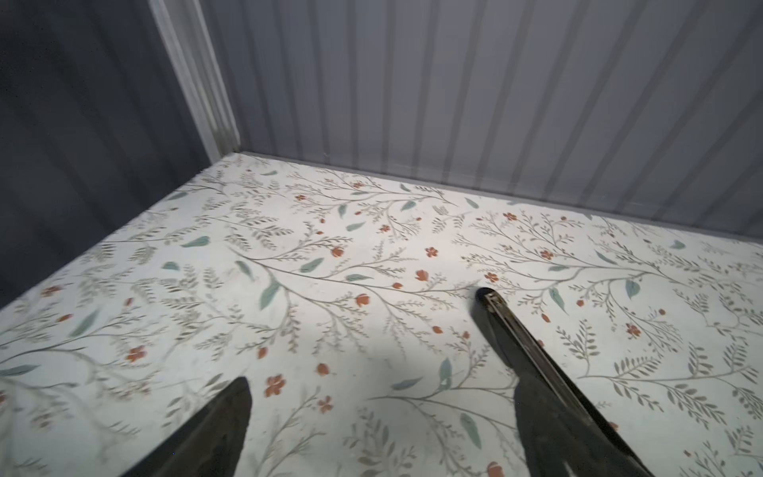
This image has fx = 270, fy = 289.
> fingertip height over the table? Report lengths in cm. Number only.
13.3
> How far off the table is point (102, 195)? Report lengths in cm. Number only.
1.7
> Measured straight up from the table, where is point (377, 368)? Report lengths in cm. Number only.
0.0
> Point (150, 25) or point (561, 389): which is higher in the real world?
point (150, 25)
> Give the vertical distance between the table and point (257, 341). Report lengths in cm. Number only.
0.0
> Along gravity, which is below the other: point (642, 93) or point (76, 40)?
point (642, 93)
